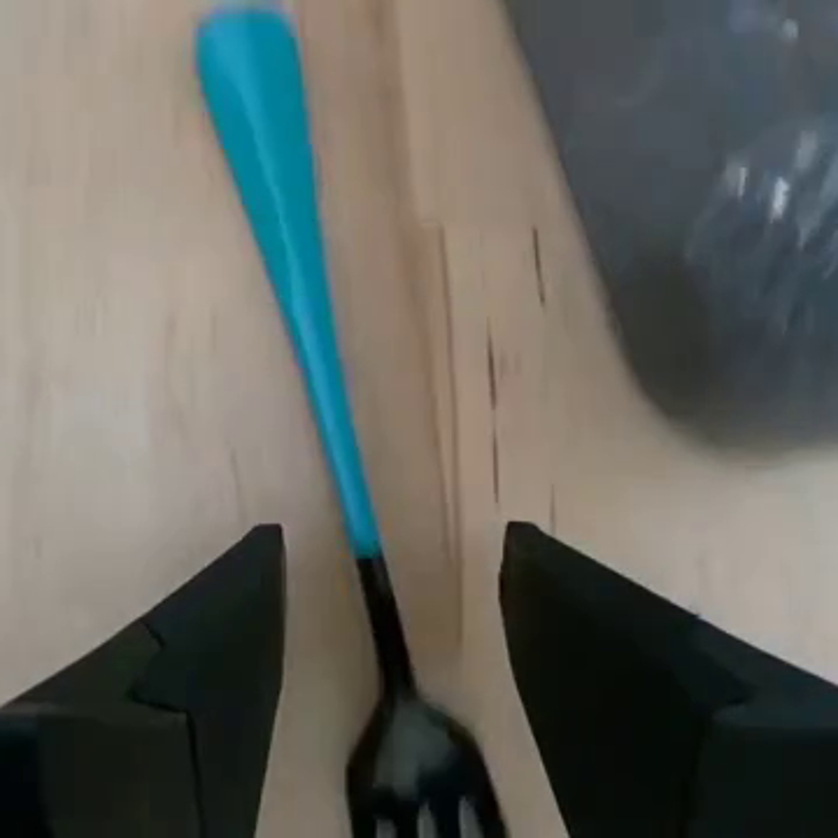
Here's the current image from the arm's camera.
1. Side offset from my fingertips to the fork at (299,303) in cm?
Left by 1.6 cm
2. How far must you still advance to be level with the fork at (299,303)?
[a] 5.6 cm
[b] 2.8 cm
[b] 2.8 cm
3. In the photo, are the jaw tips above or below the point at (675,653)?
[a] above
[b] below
[a] above
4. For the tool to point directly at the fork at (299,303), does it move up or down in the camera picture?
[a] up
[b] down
[a] up
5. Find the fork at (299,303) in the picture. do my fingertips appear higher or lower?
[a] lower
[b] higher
[a] lower
